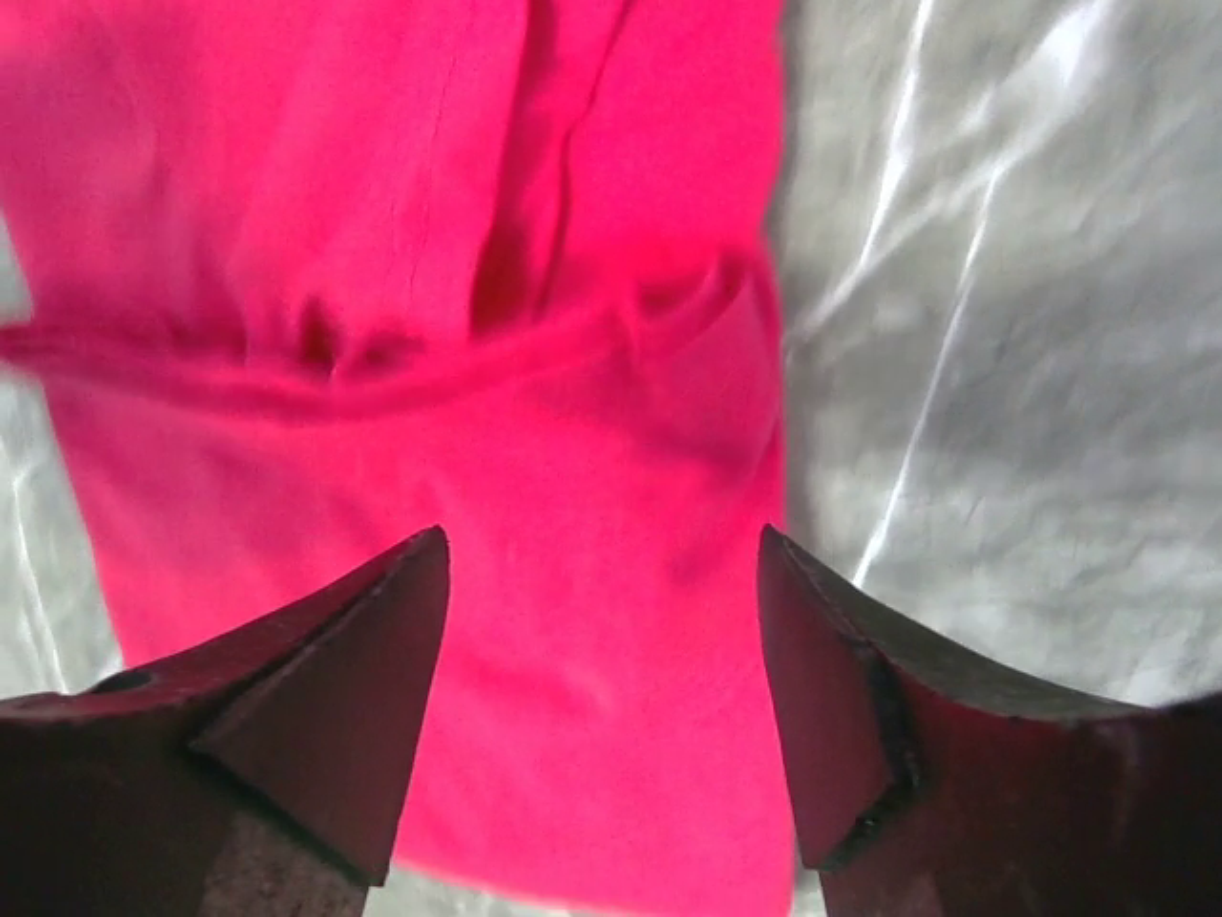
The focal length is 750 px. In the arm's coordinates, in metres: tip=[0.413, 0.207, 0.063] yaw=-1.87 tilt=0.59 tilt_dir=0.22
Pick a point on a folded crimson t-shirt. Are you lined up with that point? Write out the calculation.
Folded crimson t-shirt: pixel (440, 476)
Spot straight below the gripper: (656, 476)
Offset right in the image ≈ -0.060 m
Offset up in the image ≈ -0.007 m
Image right, in the arm's axes = (cos(yaw), sin(yaw)) = (cos(-1.87), sin(-1.87)) = (-0.295, -0.956)
Image up, in the arm's axes = (-sin(yaw), cos(yaw)) = (0.956, -0.295)
Move = offset right · image right + offset up · image up = -0.060 · (-0.295, -0.956) + (-0.007) · (0.956, -0.295) = (0.011, 0.059) m
Goal = tip + move = (0.413, 0.207) + (0.011, 0.059) = (0.424, 0.266) m
Distance to move = √(0.011² + 0.059²) = 0.060 m
Lined up (within 0.02 m)? 0.060 ≥ 0.02, so no
